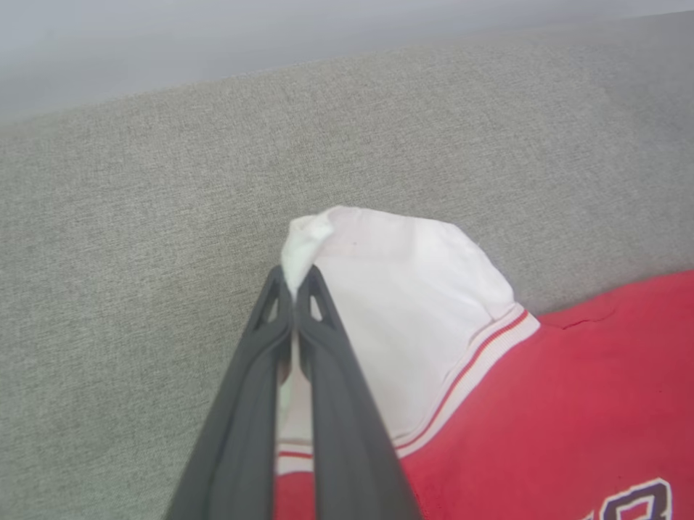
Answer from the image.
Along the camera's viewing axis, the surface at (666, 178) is 27.4 centimetres out.
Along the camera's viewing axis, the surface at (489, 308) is 19.7 centimetres out.
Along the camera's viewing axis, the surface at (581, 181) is 25.6 centimetres out.
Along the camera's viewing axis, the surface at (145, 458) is 15.3 centimetres out.
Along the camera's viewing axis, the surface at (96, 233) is 18.0 centimetres out.
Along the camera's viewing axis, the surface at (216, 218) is 19.5 centimetres out.
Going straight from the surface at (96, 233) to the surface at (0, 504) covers 13.1 centimetres.
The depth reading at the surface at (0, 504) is 13.6 centimetres.
